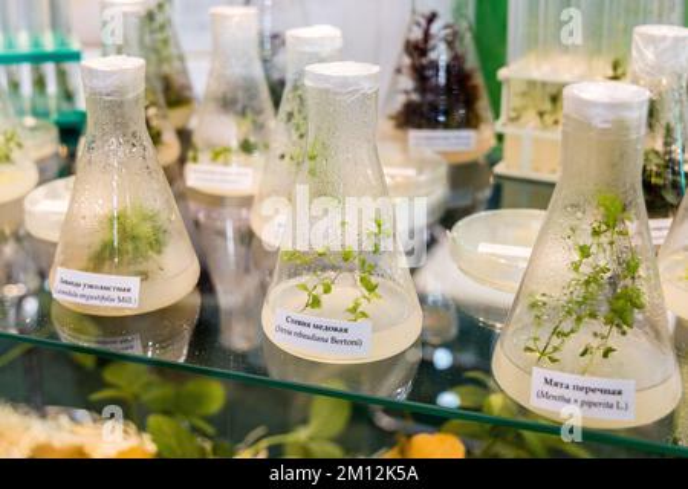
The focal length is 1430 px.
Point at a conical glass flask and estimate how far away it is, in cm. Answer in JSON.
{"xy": [593, 278], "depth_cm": 64.1}
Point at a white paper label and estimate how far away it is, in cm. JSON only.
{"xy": [583, 395], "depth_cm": 63.7}
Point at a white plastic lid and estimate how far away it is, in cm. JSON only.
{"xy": [607, 103], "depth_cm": 60.6}
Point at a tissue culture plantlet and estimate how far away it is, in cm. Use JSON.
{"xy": [592, 289], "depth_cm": 64.3}
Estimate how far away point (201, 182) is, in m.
0.908
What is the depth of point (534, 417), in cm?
65.2
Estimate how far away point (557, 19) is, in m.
0.922
